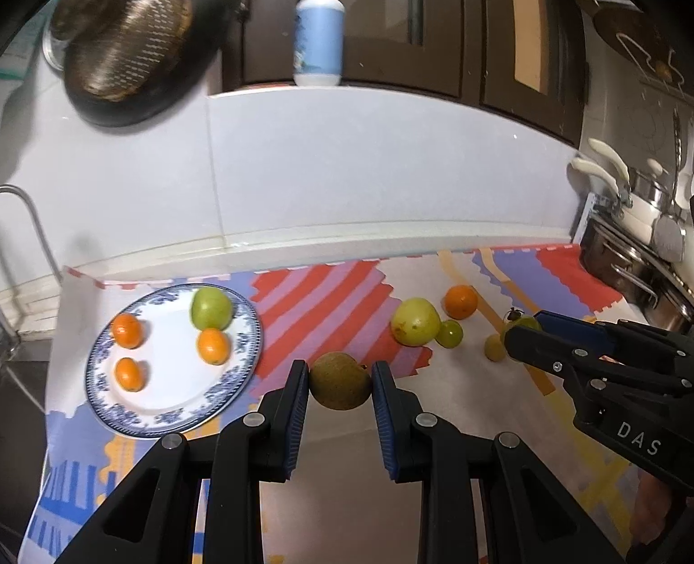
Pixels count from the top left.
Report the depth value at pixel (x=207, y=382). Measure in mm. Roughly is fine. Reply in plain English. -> 220 millimetres or so.
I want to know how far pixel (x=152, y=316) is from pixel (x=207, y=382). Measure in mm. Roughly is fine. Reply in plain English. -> About 141 millimetres.
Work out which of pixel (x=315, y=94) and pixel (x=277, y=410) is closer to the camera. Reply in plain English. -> Pixel (x=277, y=410) is closest.
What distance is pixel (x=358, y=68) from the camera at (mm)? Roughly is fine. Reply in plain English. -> 309 millimetres from the camera.
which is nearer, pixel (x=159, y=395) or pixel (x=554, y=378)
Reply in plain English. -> That's pixel (x=159, y=395).
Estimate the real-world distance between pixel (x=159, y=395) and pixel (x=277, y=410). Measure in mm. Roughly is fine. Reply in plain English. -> Roughly 206 millimetres in a straight line.
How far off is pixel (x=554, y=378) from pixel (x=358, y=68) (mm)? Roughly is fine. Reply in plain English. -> It comes to 470 millimetres.
